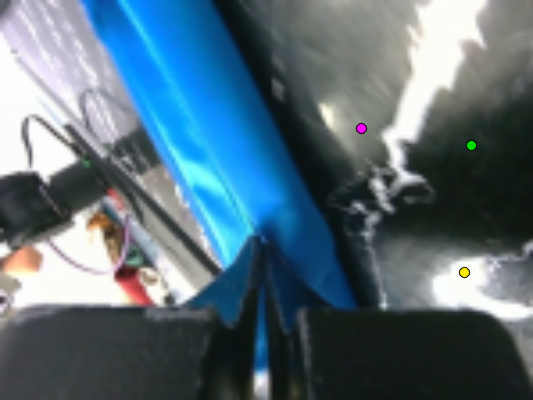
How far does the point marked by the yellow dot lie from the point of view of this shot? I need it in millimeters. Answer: 93
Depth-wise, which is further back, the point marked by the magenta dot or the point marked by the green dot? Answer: point marked by the magenta dot
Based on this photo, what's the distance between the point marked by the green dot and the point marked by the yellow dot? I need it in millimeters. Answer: 38
